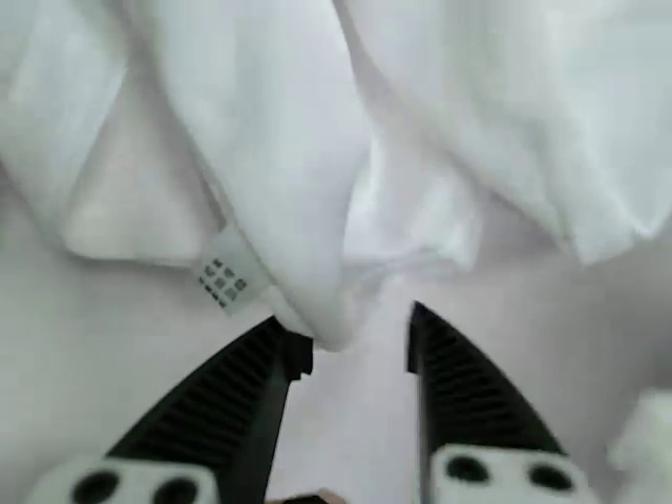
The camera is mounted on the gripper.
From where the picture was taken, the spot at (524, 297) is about 157mm away.
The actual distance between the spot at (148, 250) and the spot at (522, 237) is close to 121mm.
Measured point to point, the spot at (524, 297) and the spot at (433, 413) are 67mm apart.
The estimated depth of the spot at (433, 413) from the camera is 107mm.
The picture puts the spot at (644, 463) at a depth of 182mm.
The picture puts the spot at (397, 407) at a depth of 169mm.
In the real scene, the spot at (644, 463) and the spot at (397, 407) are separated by 101mm, point to point.
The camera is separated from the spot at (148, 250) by 158mm.
